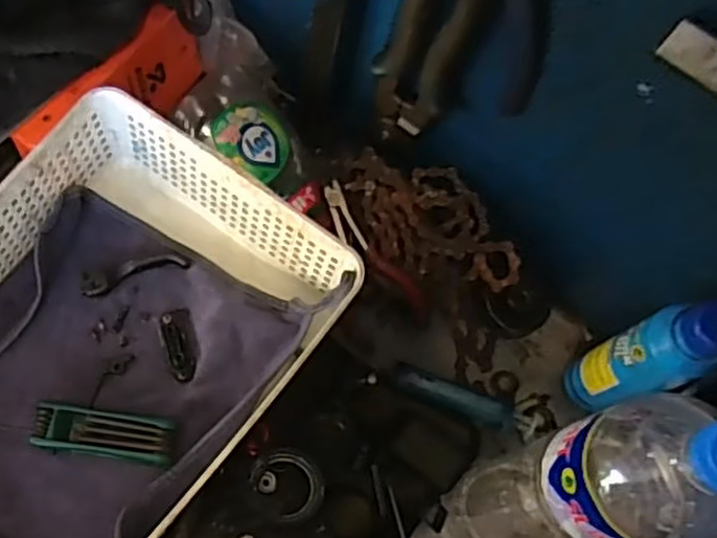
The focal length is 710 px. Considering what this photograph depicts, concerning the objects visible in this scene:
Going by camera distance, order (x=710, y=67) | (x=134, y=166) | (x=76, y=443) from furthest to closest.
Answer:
1. (x=134, y=166)
2. (x=76, y=443)
3. (x=710, y=67)

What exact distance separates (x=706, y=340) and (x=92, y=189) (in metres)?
0.44

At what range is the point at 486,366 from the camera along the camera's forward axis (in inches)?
23.98

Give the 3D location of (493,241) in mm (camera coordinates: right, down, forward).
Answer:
(95, -15, 595)

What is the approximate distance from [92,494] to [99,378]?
0.09 metres

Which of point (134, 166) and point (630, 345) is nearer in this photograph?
point (630, 345)

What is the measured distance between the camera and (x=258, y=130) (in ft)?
1.89

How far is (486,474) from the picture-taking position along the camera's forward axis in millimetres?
551

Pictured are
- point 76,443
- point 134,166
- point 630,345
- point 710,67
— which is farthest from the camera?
point 134,166

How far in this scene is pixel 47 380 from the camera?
50.5 centimetres

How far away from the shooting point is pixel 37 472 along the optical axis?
18.46 inches

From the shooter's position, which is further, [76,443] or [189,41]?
[189,41]

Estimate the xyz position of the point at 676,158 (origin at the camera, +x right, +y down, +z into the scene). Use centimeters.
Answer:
(17.5, -5.6, 48.8)

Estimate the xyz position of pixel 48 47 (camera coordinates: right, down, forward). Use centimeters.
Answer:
(-23.3, -16.3, 52.9)

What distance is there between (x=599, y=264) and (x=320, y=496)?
267 mm

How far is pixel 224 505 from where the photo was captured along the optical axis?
0.51m

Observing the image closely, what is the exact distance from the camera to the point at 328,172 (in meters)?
0.62

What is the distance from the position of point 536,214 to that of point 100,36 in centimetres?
35.4

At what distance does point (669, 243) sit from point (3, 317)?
47.5 centimetres

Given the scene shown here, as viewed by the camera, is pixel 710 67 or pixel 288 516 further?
pixel 288 516

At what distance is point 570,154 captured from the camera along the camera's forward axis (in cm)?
52.8

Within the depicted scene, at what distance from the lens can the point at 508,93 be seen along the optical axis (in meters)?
0.52

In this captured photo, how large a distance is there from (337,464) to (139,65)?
1.160 ft
